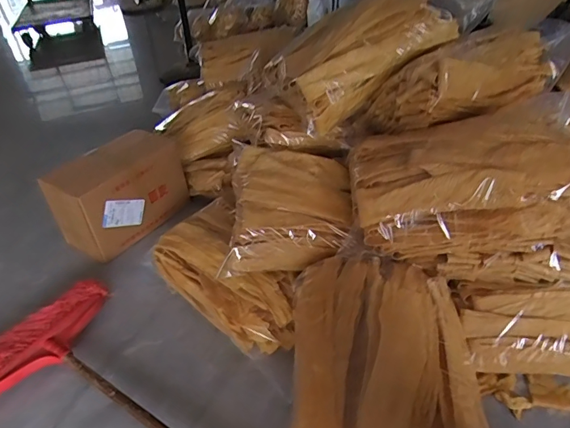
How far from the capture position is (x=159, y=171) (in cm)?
124.5

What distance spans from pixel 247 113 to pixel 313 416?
31.08 inches

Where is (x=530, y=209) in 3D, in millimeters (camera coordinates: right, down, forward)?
(424, -8, 746)

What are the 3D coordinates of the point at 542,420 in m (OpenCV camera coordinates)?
(0.460, 0.368, 0.769)

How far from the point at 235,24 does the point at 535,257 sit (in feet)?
7.250

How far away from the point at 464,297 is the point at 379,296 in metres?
0.229

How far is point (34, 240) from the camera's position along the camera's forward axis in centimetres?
126.7

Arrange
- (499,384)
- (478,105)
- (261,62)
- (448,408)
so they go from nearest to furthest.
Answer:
(448,408) → (499,384) → (478,105) → (261,62)

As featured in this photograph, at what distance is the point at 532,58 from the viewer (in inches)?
37.00

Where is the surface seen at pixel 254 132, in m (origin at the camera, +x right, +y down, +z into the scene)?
(-0.079, -0.209, 1.109)

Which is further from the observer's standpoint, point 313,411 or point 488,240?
point 488,240

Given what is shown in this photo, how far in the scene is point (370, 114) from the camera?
102.5cm

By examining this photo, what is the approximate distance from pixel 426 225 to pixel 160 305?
64.0cm

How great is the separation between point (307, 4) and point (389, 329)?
204.5 cm

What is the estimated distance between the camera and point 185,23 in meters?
2.285

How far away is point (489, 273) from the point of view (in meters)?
0.860

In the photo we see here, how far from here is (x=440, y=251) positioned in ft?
2.651

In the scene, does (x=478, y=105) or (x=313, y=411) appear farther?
(x=478, y=105)

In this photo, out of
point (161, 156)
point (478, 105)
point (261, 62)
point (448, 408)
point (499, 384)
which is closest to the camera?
point (448, 408)

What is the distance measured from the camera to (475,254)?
2.688 ft

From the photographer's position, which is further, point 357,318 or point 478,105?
point 478,105

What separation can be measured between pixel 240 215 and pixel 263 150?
209mm

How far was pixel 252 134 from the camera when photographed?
1139 millimetres
